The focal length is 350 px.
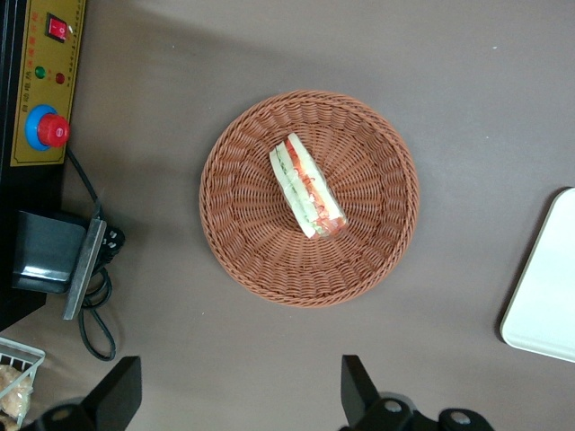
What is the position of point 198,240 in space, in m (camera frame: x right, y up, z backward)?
(-0.143, -0.031, -0.541)

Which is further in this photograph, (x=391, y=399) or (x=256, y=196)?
(x=256, y=196)

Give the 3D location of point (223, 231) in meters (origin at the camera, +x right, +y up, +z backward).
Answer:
(-0.096, -0.016, -0.500)

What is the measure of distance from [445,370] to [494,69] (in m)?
0.47

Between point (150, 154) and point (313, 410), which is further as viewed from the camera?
point (313, 410)

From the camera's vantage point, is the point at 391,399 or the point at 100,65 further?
the point at 100,65

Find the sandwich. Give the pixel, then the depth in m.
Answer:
(306,186), 0.453 m

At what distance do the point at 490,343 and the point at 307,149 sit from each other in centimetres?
42.9

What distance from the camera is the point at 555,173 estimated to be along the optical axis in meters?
0.51

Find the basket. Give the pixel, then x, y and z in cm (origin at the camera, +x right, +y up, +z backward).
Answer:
(243,234), at (-7.0, -2.2, -52.0)

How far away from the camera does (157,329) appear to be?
1.864 ft

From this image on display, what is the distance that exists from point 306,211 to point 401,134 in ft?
0.62

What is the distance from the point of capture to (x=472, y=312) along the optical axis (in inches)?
21.73

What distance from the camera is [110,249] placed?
52.0cm

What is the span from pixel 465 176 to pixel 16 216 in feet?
2.04

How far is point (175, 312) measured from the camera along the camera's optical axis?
0.56 meters

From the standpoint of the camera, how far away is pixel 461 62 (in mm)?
490

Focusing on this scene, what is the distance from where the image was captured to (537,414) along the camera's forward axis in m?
0.58

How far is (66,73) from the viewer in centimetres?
47.0
